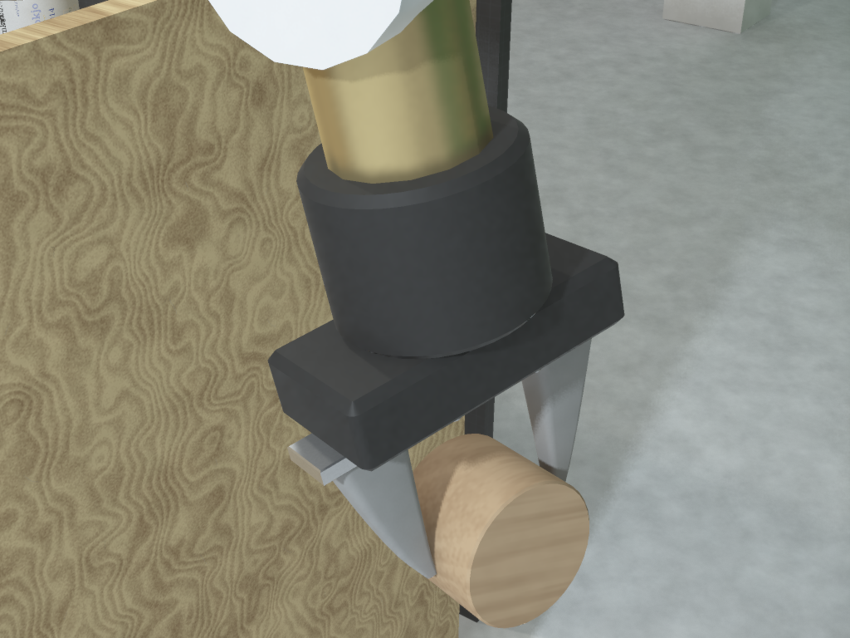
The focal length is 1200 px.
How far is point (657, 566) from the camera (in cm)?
161.8
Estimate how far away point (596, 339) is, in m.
2.108
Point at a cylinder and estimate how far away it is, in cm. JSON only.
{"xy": [500, 529], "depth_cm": 40.7}
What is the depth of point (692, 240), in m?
2.430
